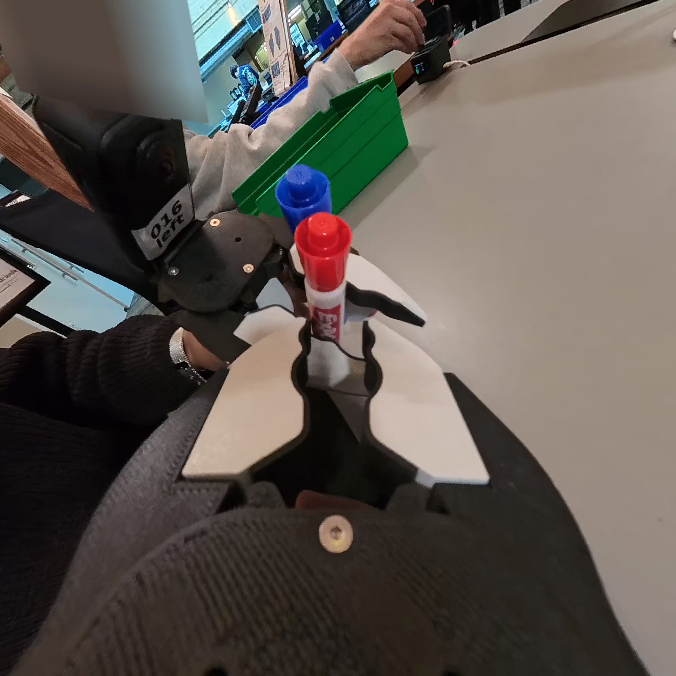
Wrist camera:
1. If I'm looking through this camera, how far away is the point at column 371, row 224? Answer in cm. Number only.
39.4
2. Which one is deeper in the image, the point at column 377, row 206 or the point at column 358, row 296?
point at column 377, row 206
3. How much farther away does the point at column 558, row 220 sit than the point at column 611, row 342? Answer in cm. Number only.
6.8
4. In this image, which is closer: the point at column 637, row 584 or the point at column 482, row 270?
point at column 637, row 584
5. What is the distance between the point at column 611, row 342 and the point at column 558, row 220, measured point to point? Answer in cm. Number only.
12.1
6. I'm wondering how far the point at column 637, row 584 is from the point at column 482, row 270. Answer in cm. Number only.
20.3
